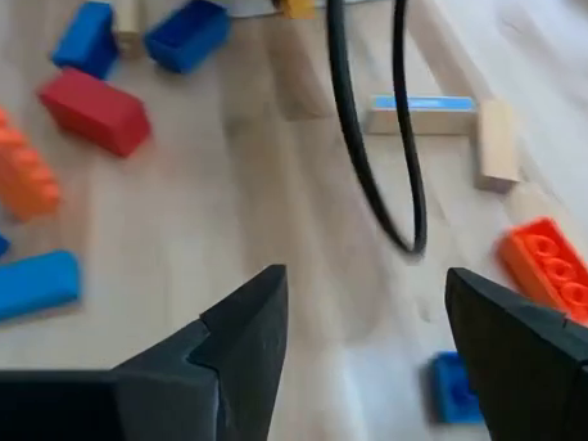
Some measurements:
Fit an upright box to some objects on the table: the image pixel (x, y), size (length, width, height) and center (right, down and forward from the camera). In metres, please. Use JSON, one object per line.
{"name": "red block", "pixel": [84, 106], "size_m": [0.061, 0.031, 0.031], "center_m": [-0.126, -0.066, 0.281]}
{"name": "wooden block", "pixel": [496, 156], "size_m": [0.075, 0.029, 0.016], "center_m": [0.141, -0.052, 0.286]}

